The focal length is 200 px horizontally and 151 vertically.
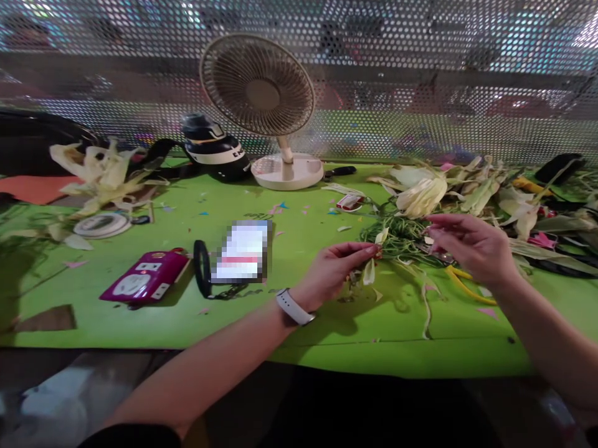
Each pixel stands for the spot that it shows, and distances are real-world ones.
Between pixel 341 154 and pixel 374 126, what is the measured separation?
0.249 m

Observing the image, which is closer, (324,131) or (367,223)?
(367,223)

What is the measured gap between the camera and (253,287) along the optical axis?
359 millimetres

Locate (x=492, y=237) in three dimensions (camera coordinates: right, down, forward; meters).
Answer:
(0.199, 0.019, 0.157)

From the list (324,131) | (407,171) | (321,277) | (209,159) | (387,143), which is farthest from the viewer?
(324,131)

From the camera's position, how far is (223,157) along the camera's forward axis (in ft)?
1.739

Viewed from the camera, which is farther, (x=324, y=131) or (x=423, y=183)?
(x=324, y=131)

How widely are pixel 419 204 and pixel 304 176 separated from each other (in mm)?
304

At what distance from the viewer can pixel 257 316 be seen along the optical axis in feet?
0.846

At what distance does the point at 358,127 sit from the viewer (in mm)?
697

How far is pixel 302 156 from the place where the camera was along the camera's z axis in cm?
59.9

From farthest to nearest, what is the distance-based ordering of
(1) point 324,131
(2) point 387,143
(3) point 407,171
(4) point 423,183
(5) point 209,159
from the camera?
1. (1) point 324,131
2. (2) point 387,143
3. (5) point 209,159
4. (3) point 407,171
5. (4) point 423,183

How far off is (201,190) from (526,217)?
77.0 cm

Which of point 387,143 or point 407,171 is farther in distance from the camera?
point 387,143

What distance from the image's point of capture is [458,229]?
0.202 metres

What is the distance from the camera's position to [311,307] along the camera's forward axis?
257 millimetres

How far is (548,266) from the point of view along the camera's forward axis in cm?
25.0

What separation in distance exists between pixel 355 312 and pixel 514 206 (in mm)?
468

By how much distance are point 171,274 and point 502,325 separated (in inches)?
20.87

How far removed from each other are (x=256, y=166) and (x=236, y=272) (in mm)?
379

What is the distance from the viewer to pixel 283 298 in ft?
0.839

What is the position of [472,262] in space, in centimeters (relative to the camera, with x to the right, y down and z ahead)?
(18.3, 5.5, 16.6)

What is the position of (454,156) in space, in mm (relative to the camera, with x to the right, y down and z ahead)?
(518, -307, 545)
